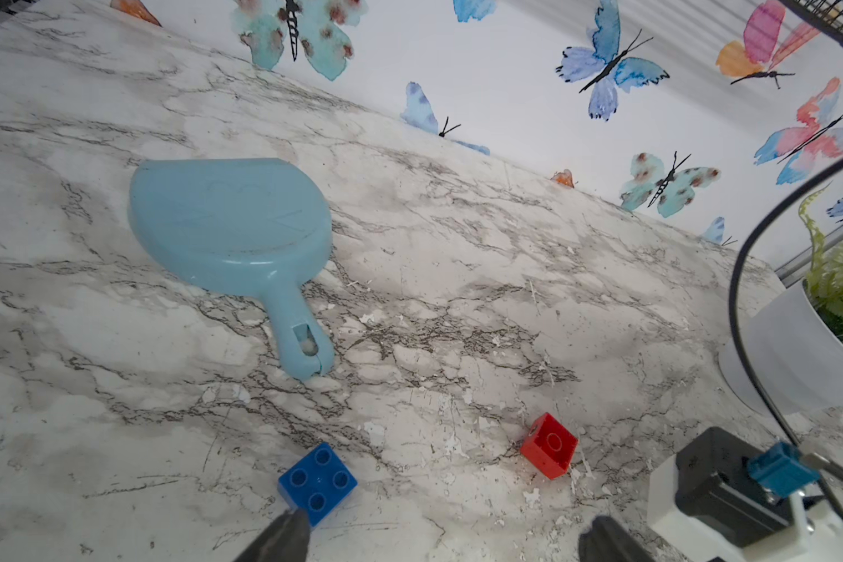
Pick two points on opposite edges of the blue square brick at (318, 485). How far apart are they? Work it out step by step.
Real size: about 3.1 cm
Opposite edges: (298, 461), (335, 506)
Size in the image = sqrt((335 - 298)^2 + (506 - 461)^2) = 58 px
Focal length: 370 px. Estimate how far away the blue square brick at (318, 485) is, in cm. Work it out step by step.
Depth = focal length * real size / size in the image = 370 * 3.1 / 58 = 19.8 cm
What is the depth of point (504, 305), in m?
0.37
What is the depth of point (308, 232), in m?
0.29
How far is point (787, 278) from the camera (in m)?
0.70
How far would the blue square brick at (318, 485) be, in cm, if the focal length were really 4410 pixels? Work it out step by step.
Depth = focal length * real size / size in the image = 4410 * 3.1 / 58 = 235.7 cm
